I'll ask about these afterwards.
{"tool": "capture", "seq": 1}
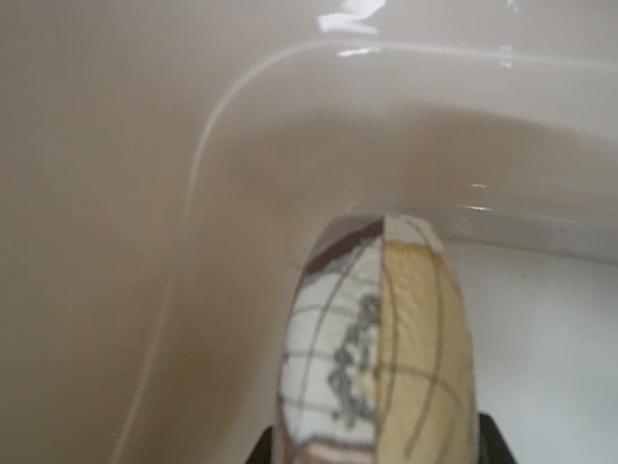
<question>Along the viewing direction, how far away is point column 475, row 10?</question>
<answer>The distance from the camera to point column 475, row 10 is 2.6 inches.</answer>
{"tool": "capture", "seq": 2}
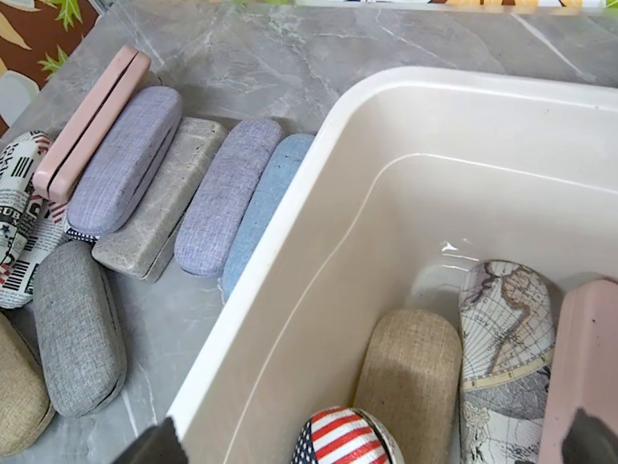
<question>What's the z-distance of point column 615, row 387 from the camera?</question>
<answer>The camera is separated from point column 615, row 387 by 9.9 inches.</answer>
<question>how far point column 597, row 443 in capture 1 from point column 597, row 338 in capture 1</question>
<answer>Taking depth into account, point column 597, row 443 in capture 1 and point column 597, row 338 in capture 1 are 1.5 inches apart.</answer>
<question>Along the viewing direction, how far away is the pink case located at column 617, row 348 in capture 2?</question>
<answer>The depth of the pink case located at column 617, row 348 in capture 2 is 10.1 inches.</answer>
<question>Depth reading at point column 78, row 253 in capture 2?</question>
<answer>The picture puts point column 78, row 253 in capture 2 at a depth of 18.5 inches.</answer>
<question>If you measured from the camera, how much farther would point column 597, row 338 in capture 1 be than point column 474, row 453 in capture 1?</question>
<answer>Measured from the camera, point column 597, row 338 in capture 1 sits behind point column 474, row 453 in capture 1 by 4.5 inches.</answer>
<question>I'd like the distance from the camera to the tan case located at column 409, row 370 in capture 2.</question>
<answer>The range from the camera to the tan case located at column 409, row 370 in capture 2 is 11.5 inches.</answer>
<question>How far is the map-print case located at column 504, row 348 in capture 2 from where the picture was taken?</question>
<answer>In camera coordinates, the map-print case located at column 504, row 348 in capture 2 has a depth of 11.4 inches.</answer>
